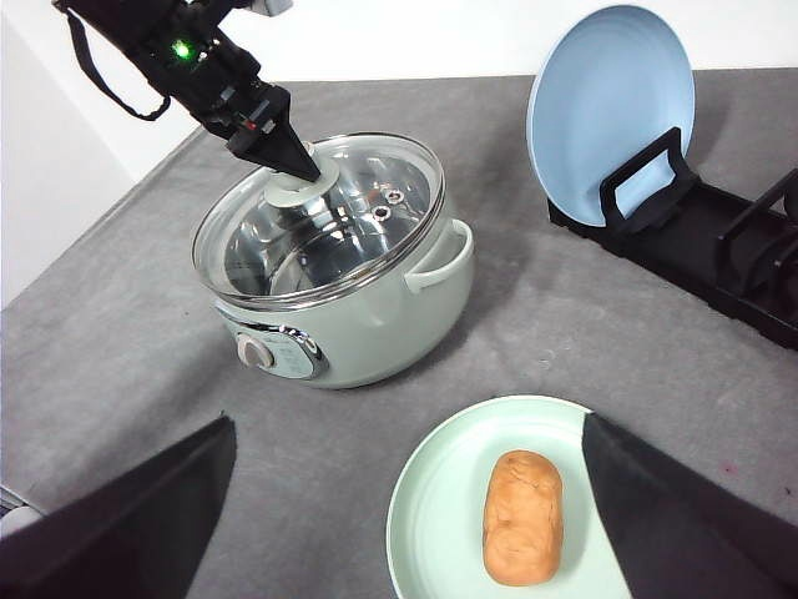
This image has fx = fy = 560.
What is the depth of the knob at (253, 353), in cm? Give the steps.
True span ≈ 3.5 cm
Edges: (237, 345), (273, 363)
Span in the image = √((273 - 237)² + (363 - 345)²) = 40 px
Distance = focal length × true span / span in the image = 560 × 3.5 / 40 = 49.0 cm
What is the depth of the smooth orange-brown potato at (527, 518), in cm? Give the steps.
True span ≈ 5.1 cm
Edges: (484, 518), (561, 518)
Span in the image = 561 - 484 = 77 px
Distance = focal length × true span / span in the image = 560 × 5.1 / 77 = 37.1 cm
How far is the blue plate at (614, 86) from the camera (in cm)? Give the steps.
True span ≈ 19.0 cm
Edges: (536, 172), (679, 44)
Span in the image = √((679 - 536)² + (172 - 44)²) = 192 px
Distance = focal length × true span / span in the image = 560 × 19.0 / 192 = 55.4 cm
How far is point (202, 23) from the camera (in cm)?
38.7
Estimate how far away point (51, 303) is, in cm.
79.5
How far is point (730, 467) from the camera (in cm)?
40.5
